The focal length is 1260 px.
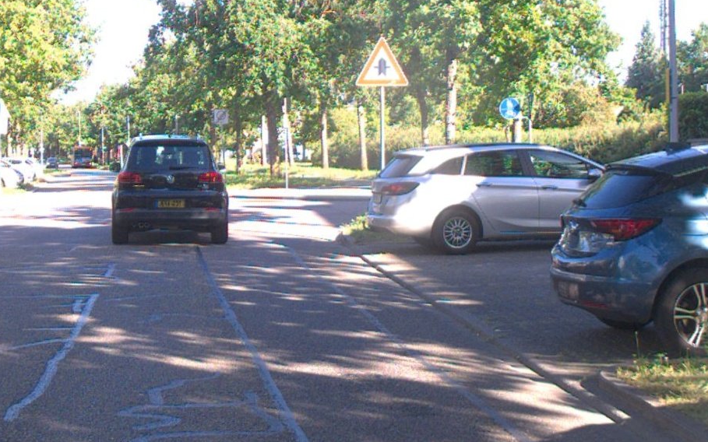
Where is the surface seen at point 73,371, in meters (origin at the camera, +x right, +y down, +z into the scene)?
(-1.91, 0.99, 8.52)

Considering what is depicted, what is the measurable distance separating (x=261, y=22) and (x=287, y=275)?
32.9 metres

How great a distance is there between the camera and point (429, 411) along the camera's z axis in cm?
764

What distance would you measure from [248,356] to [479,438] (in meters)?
2.74

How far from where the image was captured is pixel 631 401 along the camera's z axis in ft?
26.1

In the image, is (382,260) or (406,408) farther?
(382,260)

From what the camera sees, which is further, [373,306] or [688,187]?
[373,306]

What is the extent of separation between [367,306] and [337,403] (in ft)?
15.2

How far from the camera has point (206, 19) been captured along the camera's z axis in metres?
49.7

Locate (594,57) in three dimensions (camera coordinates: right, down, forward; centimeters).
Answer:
(808, -527, 4338)

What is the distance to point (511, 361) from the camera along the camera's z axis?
953 cm

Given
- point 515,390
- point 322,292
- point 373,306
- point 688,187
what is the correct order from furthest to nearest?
1. point 322,292
2. point 373,306
3. point 688,187
4. point 515,390

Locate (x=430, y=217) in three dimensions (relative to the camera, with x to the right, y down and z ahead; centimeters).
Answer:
(105, -6, 1780)

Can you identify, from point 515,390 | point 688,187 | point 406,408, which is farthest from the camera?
point 688,187

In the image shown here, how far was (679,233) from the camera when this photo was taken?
9.23 m

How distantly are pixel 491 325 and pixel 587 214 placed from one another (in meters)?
1.79

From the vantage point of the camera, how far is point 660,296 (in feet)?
30.4

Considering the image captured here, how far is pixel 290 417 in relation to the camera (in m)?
7.25

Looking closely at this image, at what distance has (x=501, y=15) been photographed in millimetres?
22014

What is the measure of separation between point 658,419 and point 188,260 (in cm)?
1037

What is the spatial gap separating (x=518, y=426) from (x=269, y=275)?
8033mm

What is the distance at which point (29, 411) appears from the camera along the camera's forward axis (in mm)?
7334

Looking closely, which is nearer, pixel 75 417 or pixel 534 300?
pixel 75 417
